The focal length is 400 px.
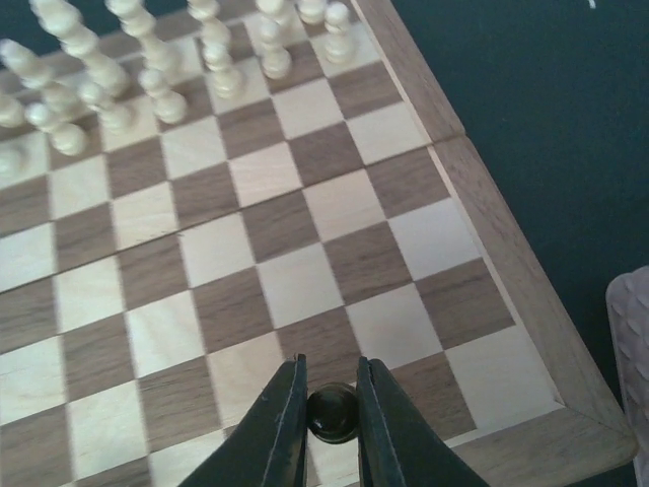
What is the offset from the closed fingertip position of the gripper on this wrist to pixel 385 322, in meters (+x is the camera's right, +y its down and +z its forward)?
(0.024, -0.002, 0.066)

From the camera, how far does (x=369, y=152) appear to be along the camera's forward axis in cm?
18.8

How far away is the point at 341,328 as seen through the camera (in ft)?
0.532

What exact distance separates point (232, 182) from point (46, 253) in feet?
0.312

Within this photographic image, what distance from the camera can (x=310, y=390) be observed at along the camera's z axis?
155 millimetres

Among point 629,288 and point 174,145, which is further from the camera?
point 174,145

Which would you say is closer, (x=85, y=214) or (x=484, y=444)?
(x=484, y=444)

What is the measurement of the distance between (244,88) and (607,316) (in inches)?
8.14

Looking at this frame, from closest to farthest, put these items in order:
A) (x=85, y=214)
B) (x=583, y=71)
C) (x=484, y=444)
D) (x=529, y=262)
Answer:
(x=484, y=444), (x=529, y=262), (x=85, y=214), (x=583, y=71)

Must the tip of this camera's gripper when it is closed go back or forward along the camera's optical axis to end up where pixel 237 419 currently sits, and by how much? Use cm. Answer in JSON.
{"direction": "forward", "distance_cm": 5.9}

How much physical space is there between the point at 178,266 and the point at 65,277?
0.180 feet

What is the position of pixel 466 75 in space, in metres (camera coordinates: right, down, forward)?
(0.085, -0.098, 0.228)

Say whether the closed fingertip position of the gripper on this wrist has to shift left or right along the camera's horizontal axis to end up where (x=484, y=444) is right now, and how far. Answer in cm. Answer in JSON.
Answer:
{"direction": "right", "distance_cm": 5.7}

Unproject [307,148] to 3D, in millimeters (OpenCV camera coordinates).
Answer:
(-6, -46, 192)

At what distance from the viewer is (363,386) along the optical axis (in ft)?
0.256

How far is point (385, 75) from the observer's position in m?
0.203

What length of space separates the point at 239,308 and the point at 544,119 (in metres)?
0.188

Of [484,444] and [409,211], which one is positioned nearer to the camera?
[484,444]

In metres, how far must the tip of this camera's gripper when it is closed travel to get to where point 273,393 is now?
0.026

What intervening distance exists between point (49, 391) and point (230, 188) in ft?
0.381

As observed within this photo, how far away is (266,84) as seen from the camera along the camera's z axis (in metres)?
0.209

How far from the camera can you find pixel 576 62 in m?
0.224

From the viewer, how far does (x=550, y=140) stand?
0.685ft

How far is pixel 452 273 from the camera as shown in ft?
0.541

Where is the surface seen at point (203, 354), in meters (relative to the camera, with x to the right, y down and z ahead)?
(-0.048, 0.045, 0.164)

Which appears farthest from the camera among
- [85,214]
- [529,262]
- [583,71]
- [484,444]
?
[583,71]

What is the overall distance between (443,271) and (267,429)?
0.399ft
